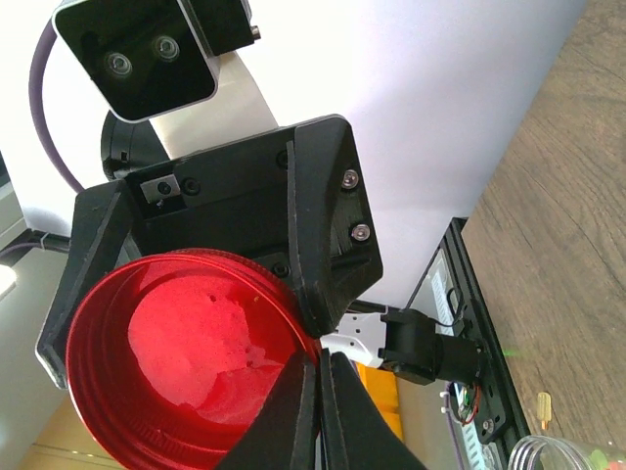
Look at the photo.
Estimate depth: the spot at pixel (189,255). About 9.1 cm
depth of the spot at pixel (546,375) About 40.5 cm
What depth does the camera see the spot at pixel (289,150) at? About 13.7 cm
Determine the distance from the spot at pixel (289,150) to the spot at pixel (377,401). About 79.2 cm
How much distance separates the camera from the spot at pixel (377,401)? About 81.2 cm
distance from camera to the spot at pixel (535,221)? About 48.2 cm
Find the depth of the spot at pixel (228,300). About 10.1 cm
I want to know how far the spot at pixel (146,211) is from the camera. About 16.3 cm
